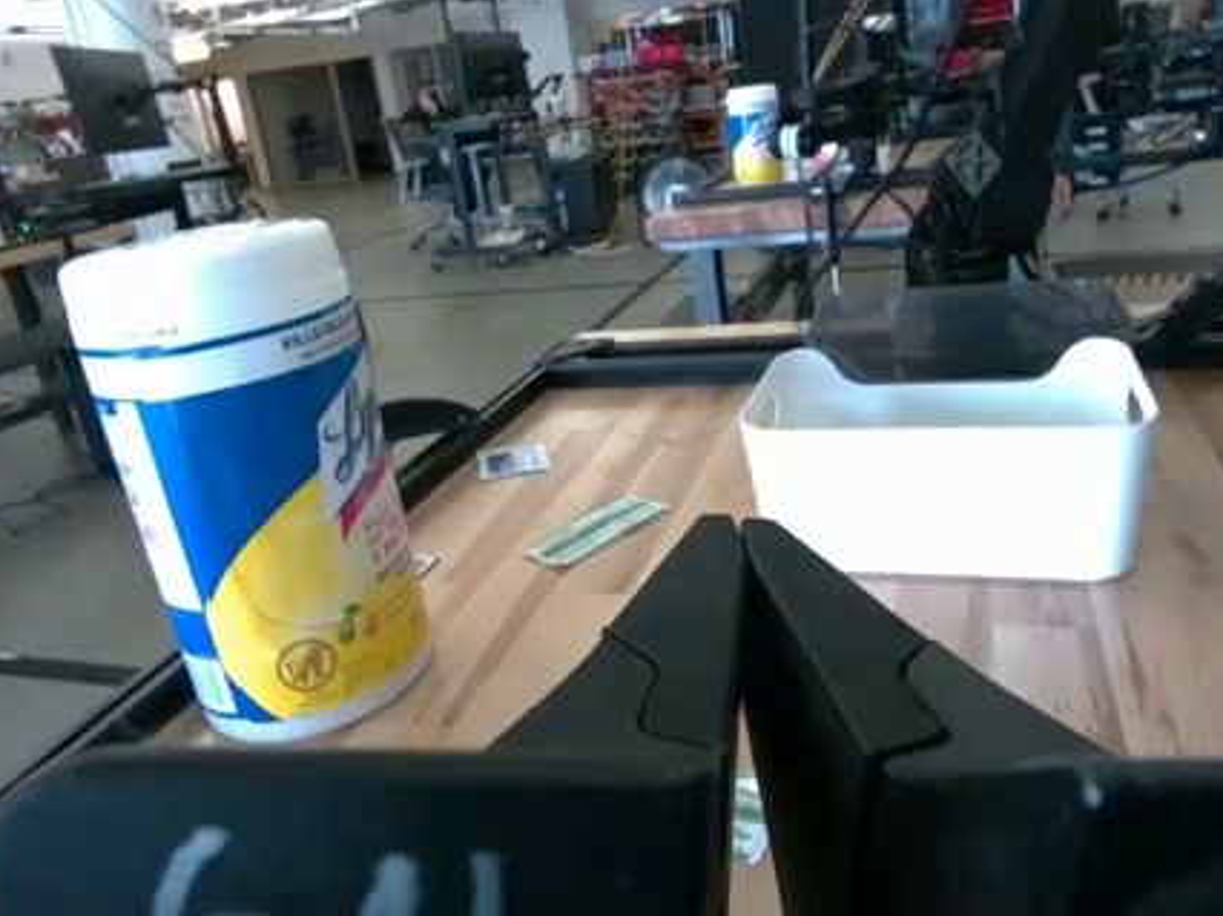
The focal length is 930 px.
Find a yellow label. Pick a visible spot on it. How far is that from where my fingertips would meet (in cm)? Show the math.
Where the fingertips would meet: at (754, 570), depth ≈ 11.0 cm
Yellow label: at (317, 601), depth ≈ 38.0 cm
Ahead = object depth - fingertip depth = 38.0 - 11.0 = 27.0 cm
Right of the fingertips ≈ -15.4 cm
Down from the fingertips ≈ 6.0 cm
Straight-line distance = sqrt(ahead^2 + right^2 + down^2) = sqrt(27.0^2 + (-15.4)^2 + 6.0^2) = 31.7 cm
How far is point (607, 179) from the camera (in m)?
4.895
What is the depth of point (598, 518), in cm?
56.6
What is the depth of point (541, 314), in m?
3.794
